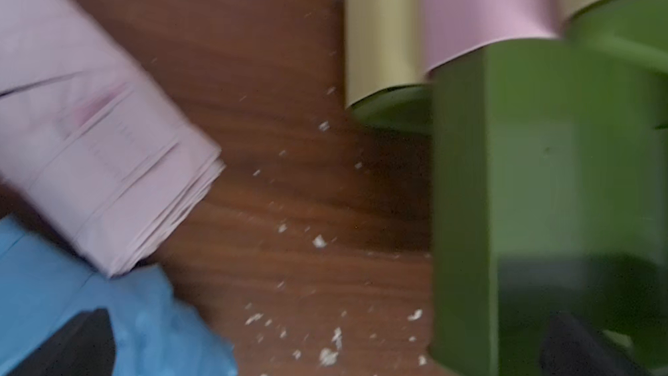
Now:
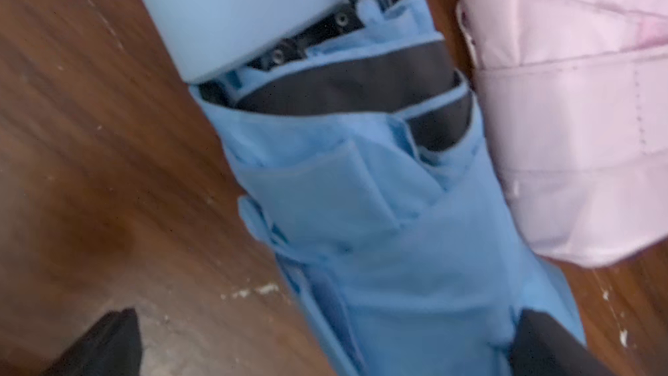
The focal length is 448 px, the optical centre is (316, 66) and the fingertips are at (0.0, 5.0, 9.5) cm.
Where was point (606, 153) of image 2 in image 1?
[98, 197]
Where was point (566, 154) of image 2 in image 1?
[76, 213]
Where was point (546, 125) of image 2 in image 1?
[55, 209]
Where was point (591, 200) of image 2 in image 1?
[103, 229]
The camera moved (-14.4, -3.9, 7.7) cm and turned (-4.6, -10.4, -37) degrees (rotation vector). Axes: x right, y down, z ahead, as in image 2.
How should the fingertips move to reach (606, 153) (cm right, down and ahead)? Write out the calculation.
In image 1: (98, 197)
Lens distortion: small
With the camera's turn undone = (98, 197) rotated by (4.6, 10.4, 37) degrees = (167, 33)
Disparity in x = 167 - 606 = -439 px
Pixels from centre = 167 - 316 = -149 px
Depth = (focal length · move right - pixels from centre · move ahead) / disparity = (448 · (-14.4) - (-149) · 7.7) / (-439) = (-6451.2 - (-1147.3)) / (-439) = -5303.9 / (-439) = 12.1 cm
Right of the camera ≈ 7.9 cm
Down from the camera ≈ 2.2 cm
Offset = (right, down, depth) - fingertips = (7.9, 2.2, 12.1) - (0.0, 5.0, 9.5) = (7.9, -2.8, 2.6) cm
Between the fingers? no
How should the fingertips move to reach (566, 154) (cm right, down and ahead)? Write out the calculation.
In image 1: (76, 213)
Lens distortion: small
With the camera's turn undone = (76, 213) rotated by (4.6, 10.4, 37) degrees = (145, 33)
Disparity in x = 145 - 566 = -421 px
Pixels from centre = 145 - 316 = -171 px
Depth = (focal length · move right - pixels from centre · move ahead) / disparity = (448 · (-14.4) - (-171) · 7.7) / (-421) = (-6451.2 - (-1316.7)) / (-421) = -5134.5 / (-421) = 12.2 cm
Right of the camera ≈ 6.8 cm
Down from the camera ≈ 2.2 cm
Offset = (right, down, depth) - fingertips = (6.8, 2.2, 12.2) - (0.0, 5.0, 9.5) = (6.8, -2.8, 2.7) cm
Between the fingers? no
